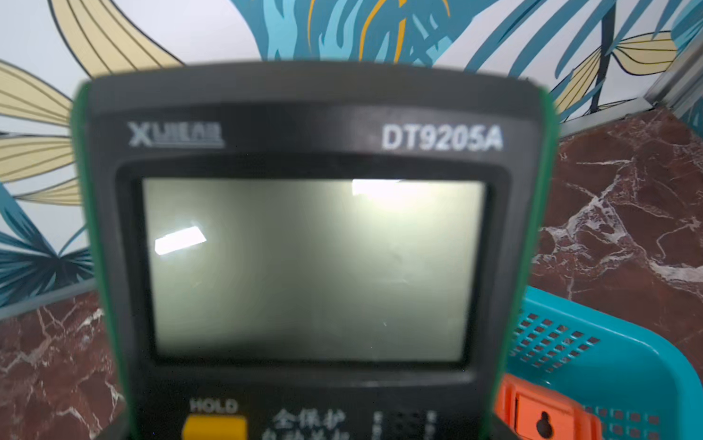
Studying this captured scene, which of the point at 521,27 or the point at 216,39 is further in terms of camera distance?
the point at 521,27

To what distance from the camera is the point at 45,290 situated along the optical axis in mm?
431

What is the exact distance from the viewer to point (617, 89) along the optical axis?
507 mm

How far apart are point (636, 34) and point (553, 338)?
14.23 inches

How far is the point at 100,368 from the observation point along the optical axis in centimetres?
36.6

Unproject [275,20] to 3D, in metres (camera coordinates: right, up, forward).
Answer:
(-0.067, 0.159, 0.266)

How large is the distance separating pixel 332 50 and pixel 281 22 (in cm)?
5.7

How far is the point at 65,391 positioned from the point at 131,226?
1.608 ft

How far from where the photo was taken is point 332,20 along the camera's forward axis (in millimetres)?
285

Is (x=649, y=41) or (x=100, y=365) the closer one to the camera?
(x=100, y=365)

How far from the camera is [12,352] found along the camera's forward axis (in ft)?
1.24

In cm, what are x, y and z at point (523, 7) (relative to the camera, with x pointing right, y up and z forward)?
(16.7, 19.7, 34.8)

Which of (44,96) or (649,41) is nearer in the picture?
(44,96)

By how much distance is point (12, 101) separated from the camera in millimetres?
229

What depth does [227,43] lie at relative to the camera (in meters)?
0.26

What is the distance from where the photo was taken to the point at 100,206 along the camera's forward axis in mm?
49

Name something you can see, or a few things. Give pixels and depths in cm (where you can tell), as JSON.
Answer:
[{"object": "black multimeter", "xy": [309, 259]}, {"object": "teal basket", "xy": [643, 333], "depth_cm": 27.2}]
